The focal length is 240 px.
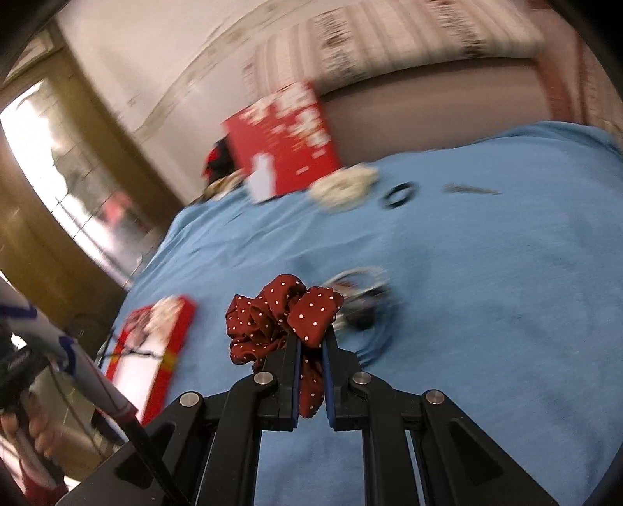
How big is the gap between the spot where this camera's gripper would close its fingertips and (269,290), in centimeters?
3.3

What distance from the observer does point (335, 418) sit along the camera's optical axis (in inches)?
2.49

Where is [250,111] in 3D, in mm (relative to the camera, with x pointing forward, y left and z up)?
(445, 129, 355)

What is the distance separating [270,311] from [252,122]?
1.634 feet

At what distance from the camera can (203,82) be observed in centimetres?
70.2

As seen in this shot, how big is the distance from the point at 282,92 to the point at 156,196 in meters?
1.040

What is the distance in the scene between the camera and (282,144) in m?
0.466

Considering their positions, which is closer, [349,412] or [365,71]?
[349,412]

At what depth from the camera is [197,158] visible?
1066 millimetres

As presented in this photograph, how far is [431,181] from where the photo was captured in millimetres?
325

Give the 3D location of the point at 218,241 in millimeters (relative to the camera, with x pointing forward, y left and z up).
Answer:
(541, 213, 63)

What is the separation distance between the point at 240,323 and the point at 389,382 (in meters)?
0.138

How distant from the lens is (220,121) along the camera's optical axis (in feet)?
2.814

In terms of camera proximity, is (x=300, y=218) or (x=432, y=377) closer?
(x=432, y=377)

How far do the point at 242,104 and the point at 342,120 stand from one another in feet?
1.838

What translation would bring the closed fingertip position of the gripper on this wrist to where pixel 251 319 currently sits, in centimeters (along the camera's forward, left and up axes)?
(-0.1, 3.2, 0.8)

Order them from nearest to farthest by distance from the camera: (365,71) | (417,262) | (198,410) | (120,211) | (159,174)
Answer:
(198,410) → (417,262) → (365,71) → (120,211) → (159,174)

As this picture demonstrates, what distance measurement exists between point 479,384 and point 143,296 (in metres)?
0.766

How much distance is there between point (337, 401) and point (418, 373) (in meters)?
0.142

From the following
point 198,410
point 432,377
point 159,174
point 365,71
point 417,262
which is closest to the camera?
point 198,410

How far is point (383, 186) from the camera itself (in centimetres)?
37.8

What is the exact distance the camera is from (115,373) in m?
0.386

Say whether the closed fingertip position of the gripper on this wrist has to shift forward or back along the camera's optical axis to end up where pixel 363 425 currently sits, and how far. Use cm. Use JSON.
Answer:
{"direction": "back", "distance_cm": 6.6}

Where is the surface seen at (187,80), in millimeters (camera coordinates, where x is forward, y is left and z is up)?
(696, 522, 813)

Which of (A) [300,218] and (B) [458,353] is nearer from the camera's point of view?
(B) [458,353]

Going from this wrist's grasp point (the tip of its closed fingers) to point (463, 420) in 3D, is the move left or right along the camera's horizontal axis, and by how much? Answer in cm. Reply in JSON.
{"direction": "right", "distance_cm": 4.8}

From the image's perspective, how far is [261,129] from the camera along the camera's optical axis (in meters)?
0.464
